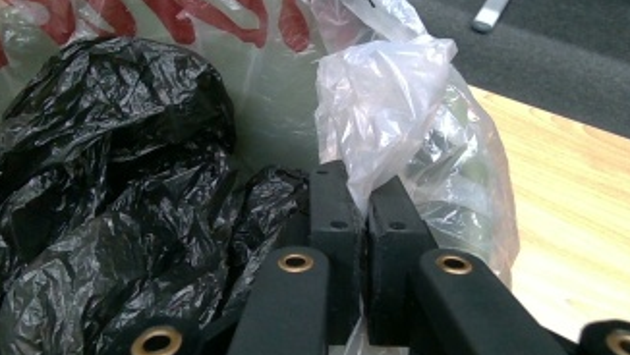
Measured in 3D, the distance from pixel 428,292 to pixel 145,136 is 15cm.
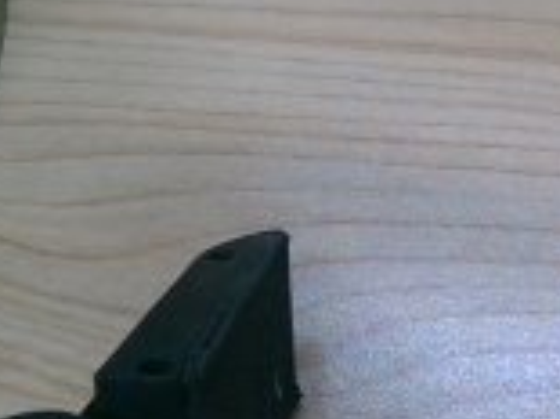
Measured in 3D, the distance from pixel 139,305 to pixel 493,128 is 6cm.
